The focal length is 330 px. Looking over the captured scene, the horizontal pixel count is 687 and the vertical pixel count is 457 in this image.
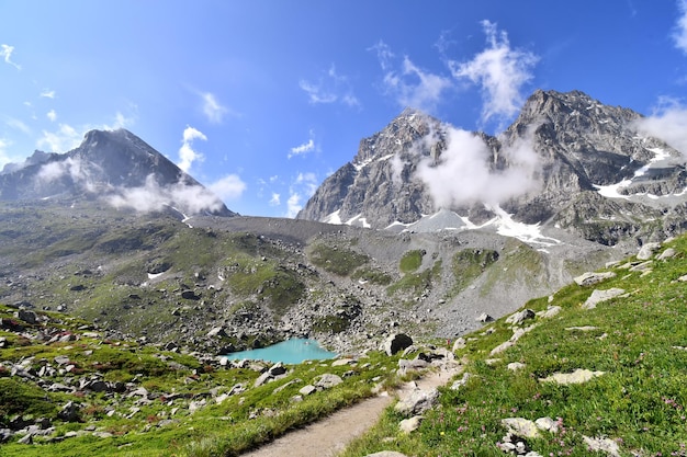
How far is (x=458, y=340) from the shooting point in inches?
1499

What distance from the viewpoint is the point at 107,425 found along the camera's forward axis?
3012cm

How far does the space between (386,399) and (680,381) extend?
1529 centimetres

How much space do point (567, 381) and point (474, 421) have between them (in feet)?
13.4

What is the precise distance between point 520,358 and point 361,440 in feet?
29.3

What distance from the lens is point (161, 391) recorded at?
47.8 meters

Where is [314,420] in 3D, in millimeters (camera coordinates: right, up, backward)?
(-1699, -11221, -19406)

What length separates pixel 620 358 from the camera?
12656 millimetres

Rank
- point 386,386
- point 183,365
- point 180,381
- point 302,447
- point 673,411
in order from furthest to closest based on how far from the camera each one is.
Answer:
point 183,365, point 180,381, point 386,386, point 302,447, point 673,411

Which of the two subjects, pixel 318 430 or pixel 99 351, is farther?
pixel 99 351

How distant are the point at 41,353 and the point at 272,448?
62472 millimetres

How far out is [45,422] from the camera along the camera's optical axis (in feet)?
95.6

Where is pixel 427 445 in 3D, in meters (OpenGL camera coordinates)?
(2.86, -7.41, -11.32)

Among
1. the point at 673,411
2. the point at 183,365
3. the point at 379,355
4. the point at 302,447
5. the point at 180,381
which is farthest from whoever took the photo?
the point at 183,365

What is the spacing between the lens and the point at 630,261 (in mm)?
36031

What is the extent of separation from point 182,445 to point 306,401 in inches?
298

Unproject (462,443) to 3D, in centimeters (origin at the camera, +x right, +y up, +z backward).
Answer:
(377, -680, -1051)

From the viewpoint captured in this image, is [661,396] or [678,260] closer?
[661,396]

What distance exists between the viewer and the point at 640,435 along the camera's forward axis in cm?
814

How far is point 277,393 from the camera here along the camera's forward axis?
30.8m

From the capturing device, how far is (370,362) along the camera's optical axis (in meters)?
39.2

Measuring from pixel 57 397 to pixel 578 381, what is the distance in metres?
49.4

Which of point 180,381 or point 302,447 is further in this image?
point 180,381
